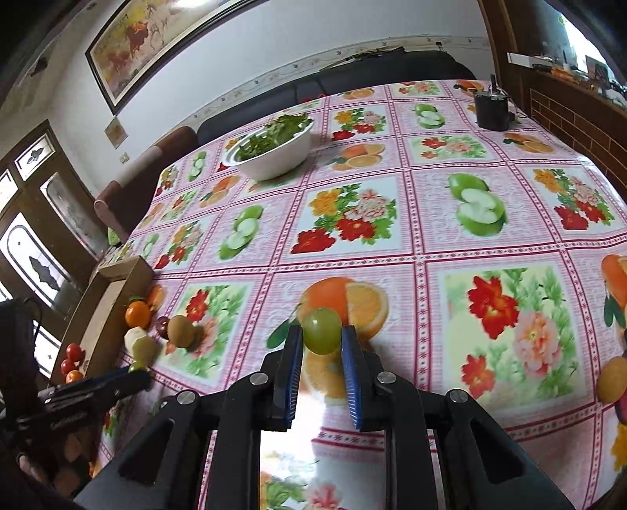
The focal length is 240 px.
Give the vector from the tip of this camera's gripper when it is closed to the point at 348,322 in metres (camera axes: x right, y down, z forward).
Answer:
(0.018, -0.003, 0.022)

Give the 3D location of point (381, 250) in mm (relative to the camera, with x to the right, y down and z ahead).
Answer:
(47, -15, 180)

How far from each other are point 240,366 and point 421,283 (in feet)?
0.45

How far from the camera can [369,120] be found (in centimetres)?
34.8

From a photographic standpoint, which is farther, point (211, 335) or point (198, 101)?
point (198, 101)

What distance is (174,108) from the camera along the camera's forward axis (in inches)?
53.86

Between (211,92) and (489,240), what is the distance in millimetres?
1962

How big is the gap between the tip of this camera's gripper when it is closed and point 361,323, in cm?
3.1

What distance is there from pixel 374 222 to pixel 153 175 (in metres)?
1.62

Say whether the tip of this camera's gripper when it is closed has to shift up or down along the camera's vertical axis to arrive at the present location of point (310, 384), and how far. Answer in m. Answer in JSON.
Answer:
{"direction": "down", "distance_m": 0.031}

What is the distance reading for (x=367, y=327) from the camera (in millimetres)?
144

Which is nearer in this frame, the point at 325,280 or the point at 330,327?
the point at 330,327

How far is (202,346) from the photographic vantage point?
0.18 metres

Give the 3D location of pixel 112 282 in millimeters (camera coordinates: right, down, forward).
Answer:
(-397, 23, 336)

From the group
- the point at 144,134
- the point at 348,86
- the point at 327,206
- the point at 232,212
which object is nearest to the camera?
the point at 327,206

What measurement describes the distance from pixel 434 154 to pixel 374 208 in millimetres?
122

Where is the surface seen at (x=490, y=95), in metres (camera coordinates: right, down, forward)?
(0.244, -0.249, 0.210)

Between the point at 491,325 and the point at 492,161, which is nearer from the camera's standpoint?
the point at 491,325

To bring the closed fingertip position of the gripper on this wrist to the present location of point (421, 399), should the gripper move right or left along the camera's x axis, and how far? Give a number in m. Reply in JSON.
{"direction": "right", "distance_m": 0.032}

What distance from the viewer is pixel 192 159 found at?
488mm

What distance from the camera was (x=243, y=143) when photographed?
35.6 cm

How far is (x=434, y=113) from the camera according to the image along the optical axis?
311 mm

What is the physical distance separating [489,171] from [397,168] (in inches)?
4.06

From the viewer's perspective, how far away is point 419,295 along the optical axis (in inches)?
5.69

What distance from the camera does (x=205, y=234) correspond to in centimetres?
29.6

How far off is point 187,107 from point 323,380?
6.940 ft

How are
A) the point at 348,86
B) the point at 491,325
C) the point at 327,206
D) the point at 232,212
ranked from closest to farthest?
the point at 491,325 → the point at 327,206 → the point at 232,212 → the point at 348,86
